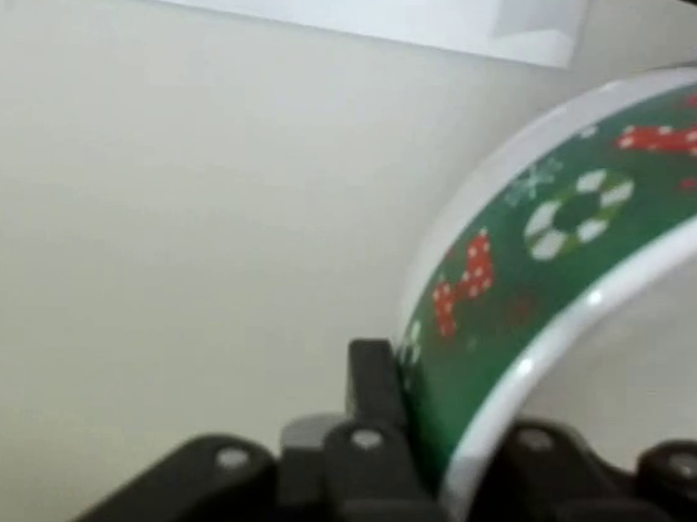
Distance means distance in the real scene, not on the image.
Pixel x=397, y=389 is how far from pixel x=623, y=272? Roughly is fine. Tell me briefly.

Approximately 4 cm.

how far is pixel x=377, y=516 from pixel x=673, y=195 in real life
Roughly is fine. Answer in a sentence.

I'd say 6 cm.

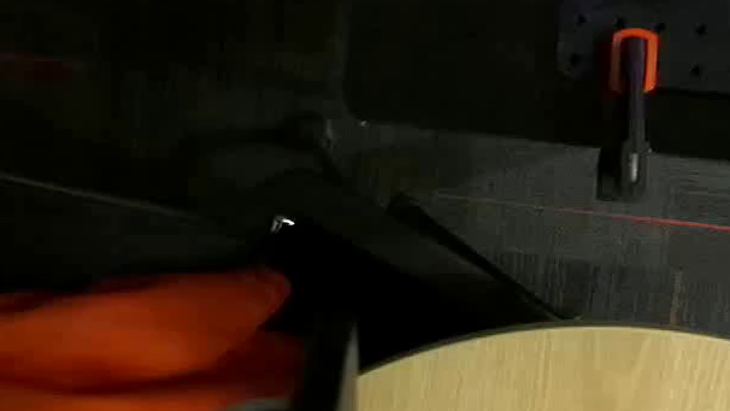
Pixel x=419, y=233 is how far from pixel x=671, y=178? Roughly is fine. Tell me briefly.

Approximately 68 cm.

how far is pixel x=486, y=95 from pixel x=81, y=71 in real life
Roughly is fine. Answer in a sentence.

I'd say 114 cm.

